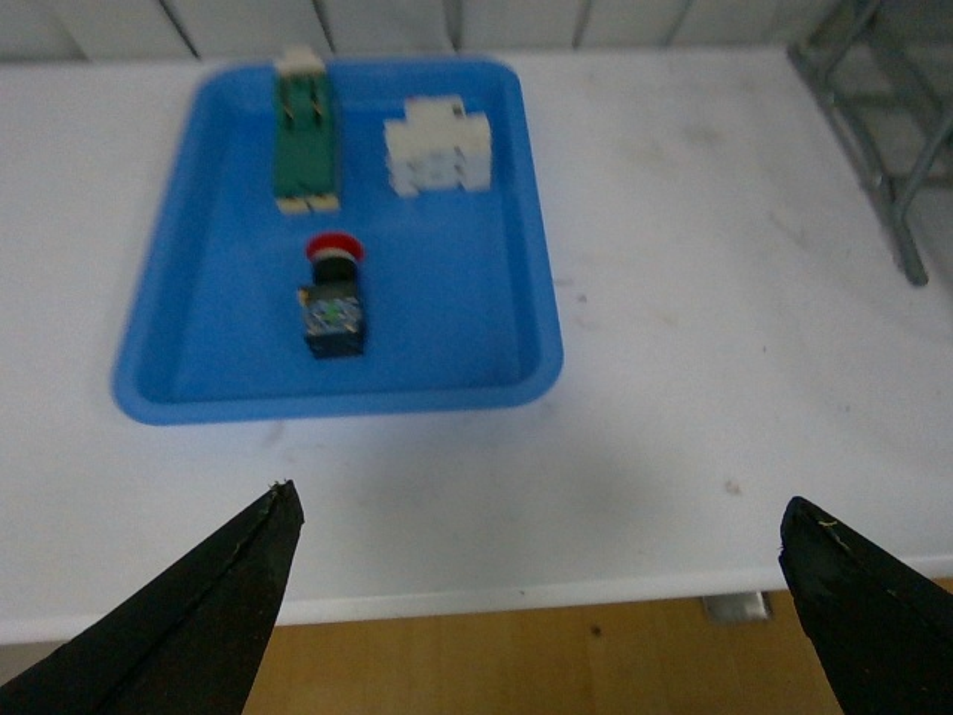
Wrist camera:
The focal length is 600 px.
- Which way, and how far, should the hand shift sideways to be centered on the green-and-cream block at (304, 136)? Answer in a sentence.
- In the left-right direction, the green-and-cream block at (304, 136) is displaced from the claw by 13.1 cm left.
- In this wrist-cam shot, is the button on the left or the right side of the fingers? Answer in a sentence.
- Measured against the claw, the button lies left.
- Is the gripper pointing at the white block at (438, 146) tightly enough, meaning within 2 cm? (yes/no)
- No.
